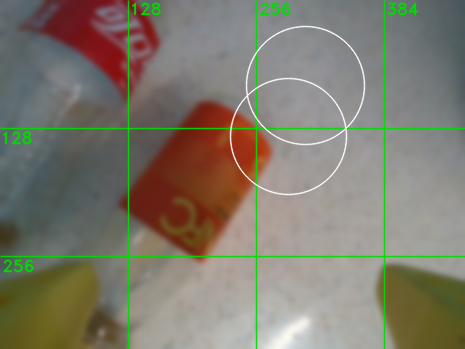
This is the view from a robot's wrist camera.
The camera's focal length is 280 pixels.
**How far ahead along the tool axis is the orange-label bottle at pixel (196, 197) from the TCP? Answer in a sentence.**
Along where the gripper points, the separation between its tips and the orange-label bottle at pixel (196, 197) is 52 millimetres.

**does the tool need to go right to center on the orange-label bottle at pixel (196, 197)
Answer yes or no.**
No.

